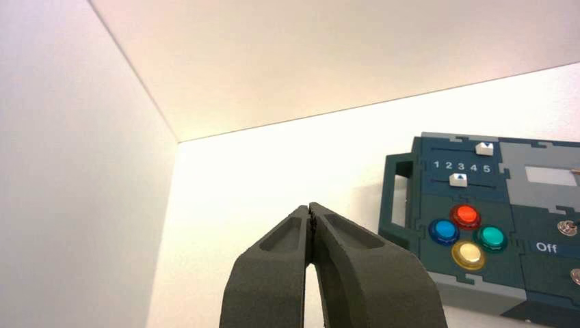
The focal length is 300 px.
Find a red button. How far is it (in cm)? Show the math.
Location: (464, 215)
Opposite edges: (458, 226), (473, 208)
Apparent span = √((473 - 458)² + (226 - 208)²) = 23 px
True span ≈ 2.8 cm
Distance = focal length · true span / apparent span = 300 · 2.8 / 23 = 36.5 cm
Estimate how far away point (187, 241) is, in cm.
49.5
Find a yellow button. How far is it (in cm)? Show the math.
Location: (466, 251)
Opposite edges: (459, 265), (477, 246)
Apparent span = √((477 - 459)² + (265 - 246)²) = 26 px
True span ≈ 2.9 cm
Distance = focal length · true span / apparent span = 300 · 2.9 / 26 = 33.5 cm
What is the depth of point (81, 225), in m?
0.353
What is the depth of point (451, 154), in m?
0.403
